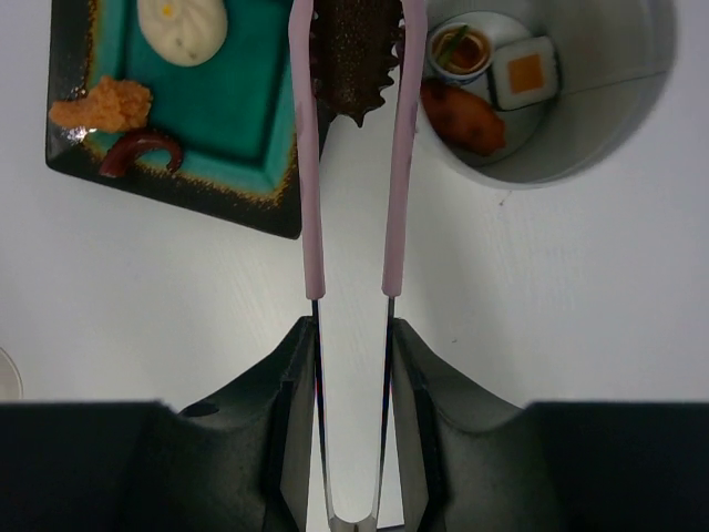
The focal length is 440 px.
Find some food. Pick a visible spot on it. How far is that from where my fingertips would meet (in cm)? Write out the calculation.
Where the fingertips would meet: pixel (353, 327), depth ≈ 14.9 cm
Food: pixel (463, 119), depth ≈ 29.5 cm
Ahead = object depth − fingertip depth = 29.5 − 14.9 = 14.6 cm
Right of the fingertips ≈ 7.3 cm
Down from the fingertips ≈ -12.3 cm
Distance = √(ahead² + right² + down²) = √(14.6² + 7.3² + (-12.3)²) = 20.4 cm
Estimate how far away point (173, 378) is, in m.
0.408
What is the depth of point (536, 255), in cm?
34.7
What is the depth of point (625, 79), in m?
0.206
